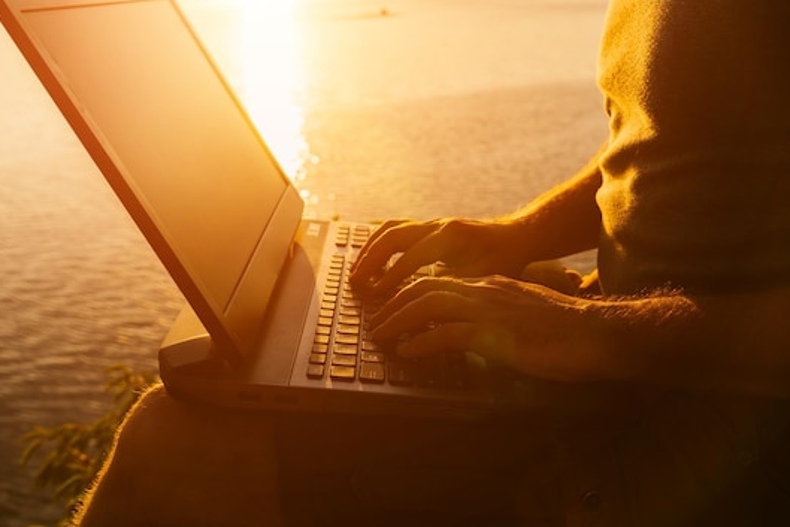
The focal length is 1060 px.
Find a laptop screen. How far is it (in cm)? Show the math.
Pixel: (168, 130)
Edge pixels: (87, 5), (248, 262)
Size in pixels = √((248 - 87)² + (262 - 5)²) = 303 px
True size ≈ 19.4 cm
Depth = focal length · true size / size in pixels = 1060 · 19.4 / 303 = 67.9 cm
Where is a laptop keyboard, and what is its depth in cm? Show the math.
Pixel: (353, 339)
Edge pixels: (324, 282), (420, 385)
Size in pixels = √((420 - 324)² + (385 - 282)²) = 141 px
True size ≈ 8.6 cm
Depth = focal length · true size / size in pixels = 1060 · 8.6 / 141 = 64.7 cm
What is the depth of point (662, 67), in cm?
66.9
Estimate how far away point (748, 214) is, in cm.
62.6
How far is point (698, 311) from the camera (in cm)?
61.8
